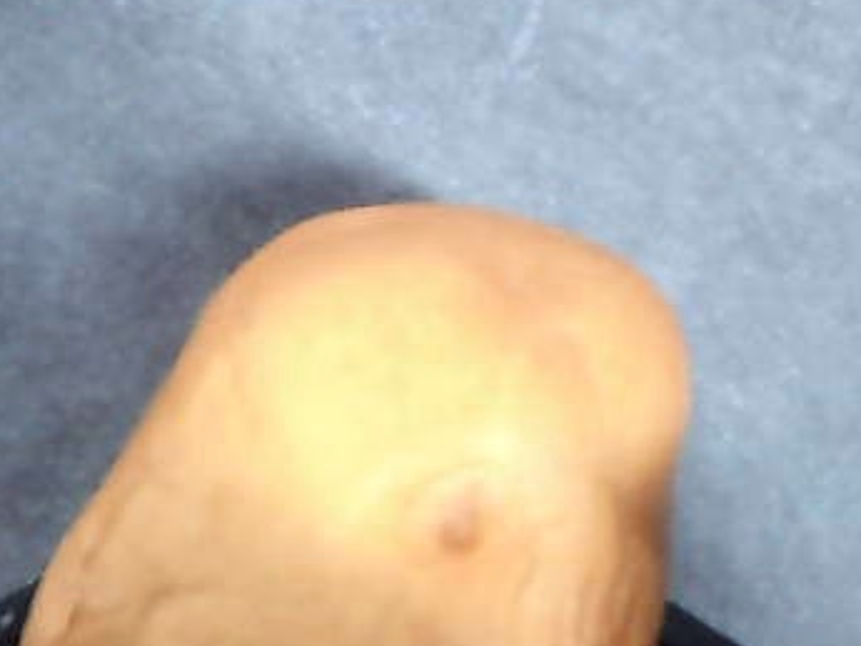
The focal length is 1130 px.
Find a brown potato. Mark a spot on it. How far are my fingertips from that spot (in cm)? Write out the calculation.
Where the fingertips would meet: at (322, 615), depth ≈ 13.3 cm
Brown potato: at (353, 609), depth ≈ 8.9 cm
Ahead = object depth − fingertip depth = 8.9 − 13.3 = -4.4 cm
Right of the fingertips ≈ 0.2 cm
Down from the fingertips ≈ -0.9 cm
Total distance = √(ahead² + right² + down²) = √((-4.4)² + 0.2² + (-0.9)²) = 4.5 cm
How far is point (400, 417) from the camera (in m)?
0.09
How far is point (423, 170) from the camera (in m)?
0.15
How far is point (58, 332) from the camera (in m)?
0.15
